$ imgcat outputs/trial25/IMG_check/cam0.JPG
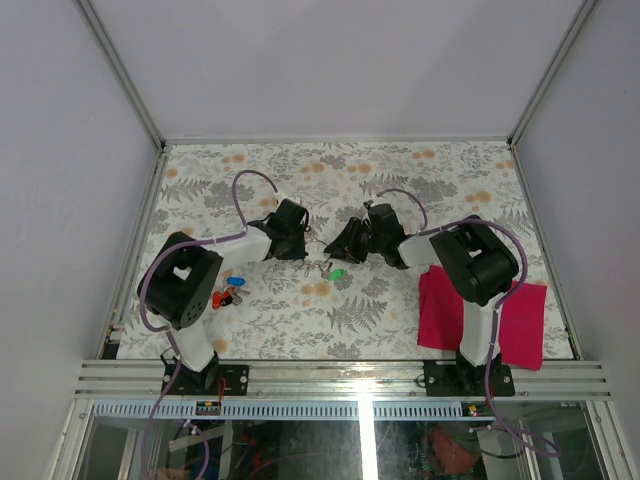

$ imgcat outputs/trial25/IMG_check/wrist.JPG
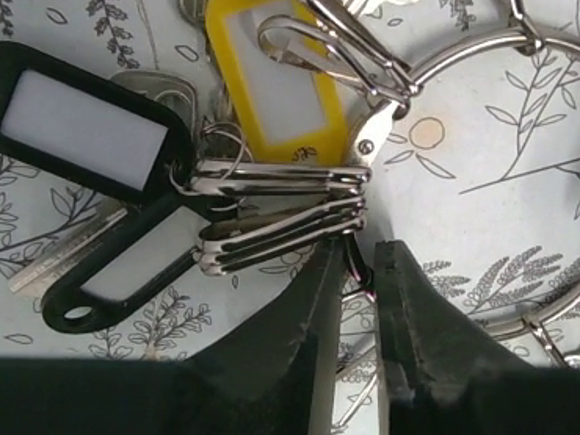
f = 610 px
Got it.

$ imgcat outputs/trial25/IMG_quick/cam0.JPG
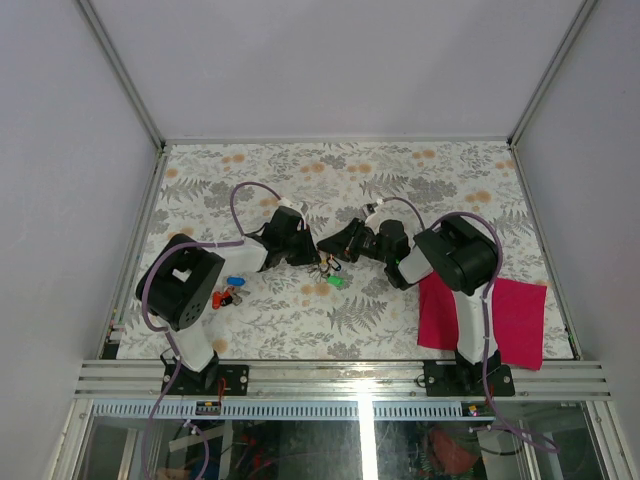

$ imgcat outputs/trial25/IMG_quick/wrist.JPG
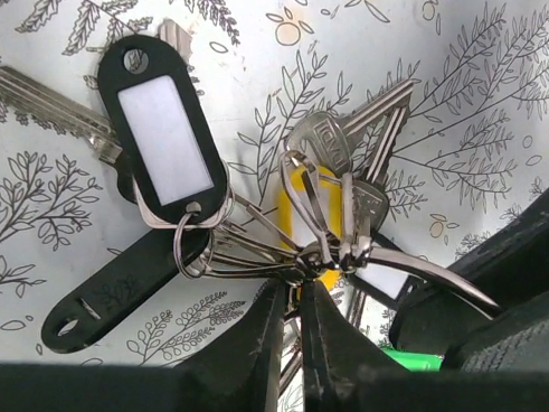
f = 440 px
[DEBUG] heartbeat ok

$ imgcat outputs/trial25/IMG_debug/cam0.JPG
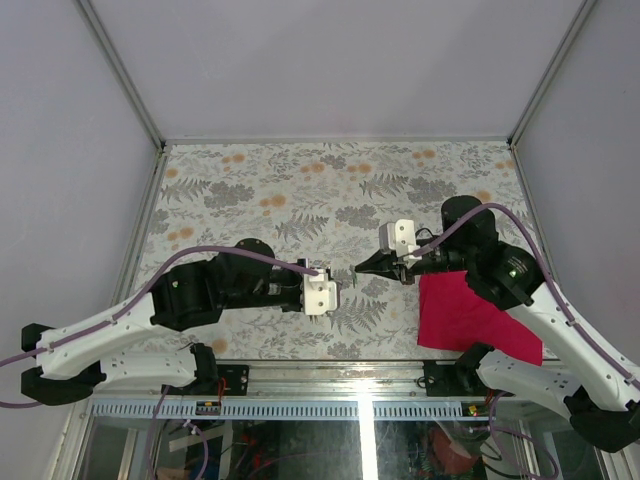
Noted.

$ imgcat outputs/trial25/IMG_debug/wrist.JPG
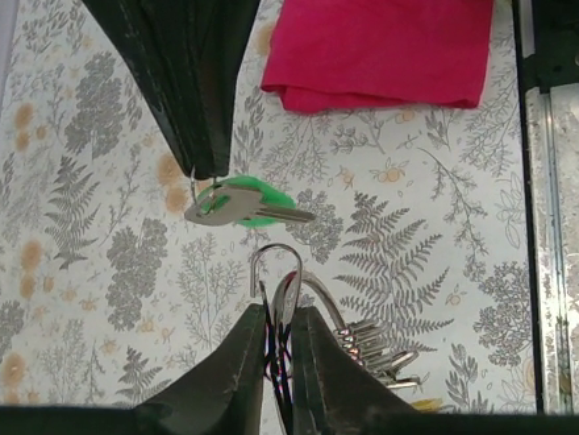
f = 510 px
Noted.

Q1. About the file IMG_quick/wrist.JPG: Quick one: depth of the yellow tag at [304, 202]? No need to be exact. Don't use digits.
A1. one hundred forty-two millimetres

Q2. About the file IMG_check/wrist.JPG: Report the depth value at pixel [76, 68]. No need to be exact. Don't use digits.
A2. one hundred twenty-eight millimetres

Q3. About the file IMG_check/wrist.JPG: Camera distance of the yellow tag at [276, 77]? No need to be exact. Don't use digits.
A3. one hundred thirty-two millimetres

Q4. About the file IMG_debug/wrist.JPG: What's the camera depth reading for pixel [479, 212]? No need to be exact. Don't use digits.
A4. four hundred twenty-four millimetres

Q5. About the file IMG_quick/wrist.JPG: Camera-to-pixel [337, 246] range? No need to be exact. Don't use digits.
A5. one hundred forty-four millimetres

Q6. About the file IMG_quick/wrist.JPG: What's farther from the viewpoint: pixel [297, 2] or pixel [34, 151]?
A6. pixel [297, 2]

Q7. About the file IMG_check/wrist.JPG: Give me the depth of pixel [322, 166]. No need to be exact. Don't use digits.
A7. one hundred thirty-eight millimetres

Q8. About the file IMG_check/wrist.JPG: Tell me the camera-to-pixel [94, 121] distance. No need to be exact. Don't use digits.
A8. one hundred thirty-three millimetres

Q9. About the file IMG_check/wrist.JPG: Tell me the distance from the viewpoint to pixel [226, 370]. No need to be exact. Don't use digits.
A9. seventy-five millimetres

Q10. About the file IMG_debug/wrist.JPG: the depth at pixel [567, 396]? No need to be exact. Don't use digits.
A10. three hundred sixty-two millimetres

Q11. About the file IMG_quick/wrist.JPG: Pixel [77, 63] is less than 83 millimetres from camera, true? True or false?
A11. false

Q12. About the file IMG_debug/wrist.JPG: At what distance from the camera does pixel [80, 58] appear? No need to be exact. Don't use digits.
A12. seven hundred fourteen millimetres

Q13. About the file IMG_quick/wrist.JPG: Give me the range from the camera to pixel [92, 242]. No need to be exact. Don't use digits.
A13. one hundred twenty-one millimetres

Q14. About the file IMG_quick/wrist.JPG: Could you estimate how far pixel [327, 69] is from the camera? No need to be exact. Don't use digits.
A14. one hundred forty millimetres

